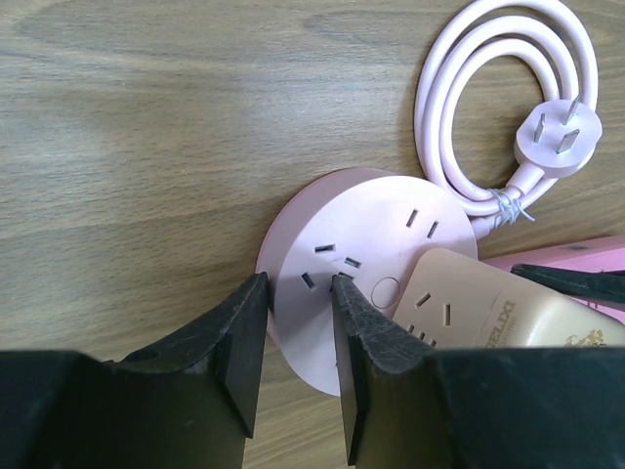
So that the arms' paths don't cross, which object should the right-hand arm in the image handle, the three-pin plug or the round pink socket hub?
the three-pin plug
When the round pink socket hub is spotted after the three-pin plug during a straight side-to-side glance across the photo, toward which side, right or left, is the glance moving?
left
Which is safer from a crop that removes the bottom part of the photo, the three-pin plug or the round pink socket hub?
the three-pin plug
